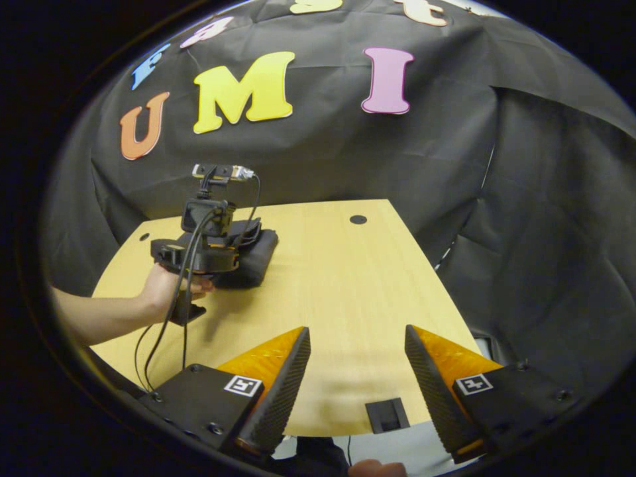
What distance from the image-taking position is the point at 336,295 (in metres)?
0.425

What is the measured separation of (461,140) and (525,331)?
3.009 feet

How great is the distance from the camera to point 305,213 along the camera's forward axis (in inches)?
28.36

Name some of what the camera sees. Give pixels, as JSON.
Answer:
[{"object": "small dark block", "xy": [386, 415]}]

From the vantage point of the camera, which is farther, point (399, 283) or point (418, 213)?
point (418, 213)

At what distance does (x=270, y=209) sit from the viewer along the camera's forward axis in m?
0.777

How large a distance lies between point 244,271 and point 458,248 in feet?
2.785

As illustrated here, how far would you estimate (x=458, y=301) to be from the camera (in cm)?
82.6

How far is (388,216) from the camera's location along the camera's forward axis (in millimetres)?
655

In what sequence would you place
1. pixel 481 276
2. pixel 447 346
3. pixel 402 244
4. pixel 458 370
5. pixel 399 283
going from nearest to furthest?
pixel 458 370 < pixel 447 346 < pixel 399 283 < pixel 402 244 < pixel 481 276

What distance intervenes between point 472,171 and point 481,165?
0.166 ft

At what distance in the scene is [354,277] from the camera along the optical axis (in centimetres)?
46.1

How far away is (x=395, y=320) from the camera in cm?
35.1

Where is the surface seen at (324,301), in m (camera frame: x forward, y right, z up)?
(0.416, 0.010, -0.146)

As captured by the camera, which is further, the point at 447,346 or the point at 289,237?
the point at 289,237

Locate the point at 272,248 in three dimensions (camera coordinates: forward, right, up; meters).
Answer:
(0.572, -0.125, -0.031)

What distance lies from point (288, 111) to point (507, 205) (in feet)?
2.721

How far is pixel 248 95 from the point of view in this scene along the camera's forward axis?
52.4cm
